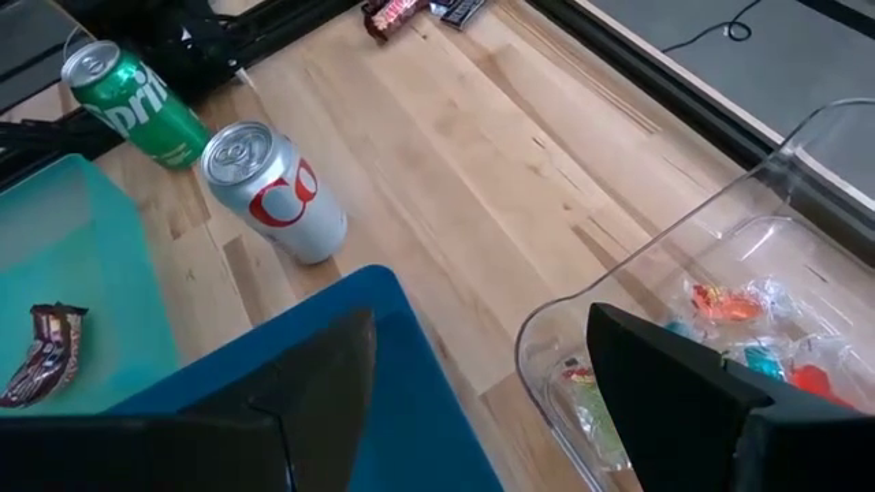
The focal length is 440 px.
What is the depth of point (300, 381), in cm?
6.6
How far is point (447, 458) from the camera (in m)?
0.304
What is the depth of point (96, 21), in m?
0.419
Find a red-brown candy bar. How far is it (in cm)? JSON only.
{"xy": [47, 371], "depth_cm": 37.4}
